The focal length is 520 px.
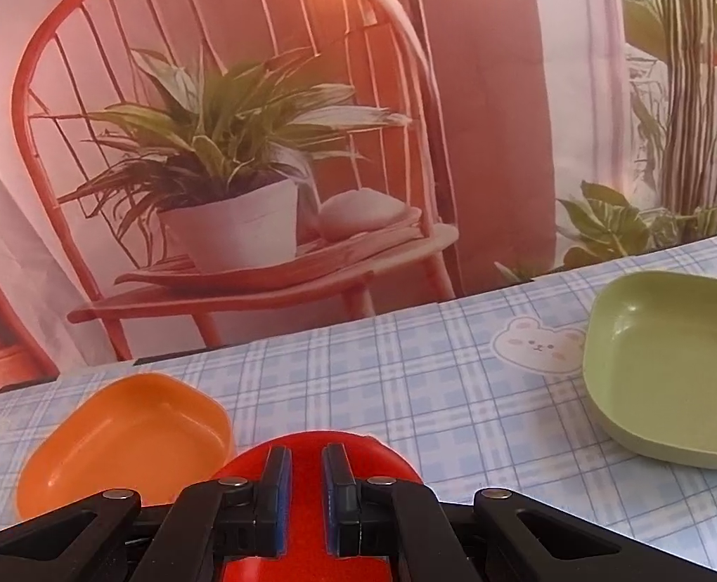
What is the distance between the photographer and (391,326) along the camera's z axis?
1.315ft

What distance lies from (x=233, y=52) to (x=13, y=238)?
1.095ft

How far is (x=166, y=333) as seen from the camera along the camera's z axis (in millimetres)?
614

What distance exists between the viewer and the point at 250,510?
9.1 cm

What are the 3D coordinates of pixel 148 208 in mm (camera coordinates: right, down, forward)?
(-212, -87, 502)

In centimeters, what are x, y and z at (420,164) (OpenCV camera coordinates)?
(6.2, -12.5, 50.8)

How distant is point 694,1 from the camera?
0.389 m

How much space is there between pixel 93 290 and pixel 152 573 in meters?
0.590

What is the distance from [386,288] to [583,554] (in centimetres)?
51.4

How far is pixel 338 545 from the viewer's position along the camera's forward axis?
8.9cm

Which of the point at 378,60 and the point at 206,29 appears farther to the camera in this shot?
the point at 378,60

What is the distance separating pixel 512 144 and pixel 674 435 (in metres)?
0.334

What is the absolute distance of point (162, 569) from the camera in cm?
6.0

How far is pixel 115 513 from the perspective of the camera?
0.075m

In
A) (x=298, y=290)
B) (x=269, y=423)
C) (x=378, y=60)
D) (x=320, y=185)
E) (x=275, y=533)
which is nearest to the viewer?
(x=275, y=533)

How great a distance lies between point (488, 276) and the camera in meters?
0.594

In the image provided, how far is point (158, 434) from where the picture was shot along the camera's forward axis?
0.336 m

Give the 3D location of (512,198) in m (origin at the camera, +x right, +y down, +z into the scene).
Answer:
(0.163, -0.099, 0.536)

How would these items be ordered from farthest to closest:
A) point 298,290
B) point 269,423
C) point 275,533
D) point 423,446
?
point 298,290, point 269,423, point 423,446, point 275,533

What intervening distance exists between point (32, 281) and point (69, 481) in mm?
341

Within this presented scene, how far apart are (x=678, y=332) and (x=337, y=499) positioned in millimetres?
304

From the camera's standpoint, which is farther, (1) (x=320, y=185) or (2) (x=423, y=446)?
(1) (x=320, y=185)

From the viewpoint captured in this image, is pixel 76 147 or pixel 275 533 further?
pixel 76 147
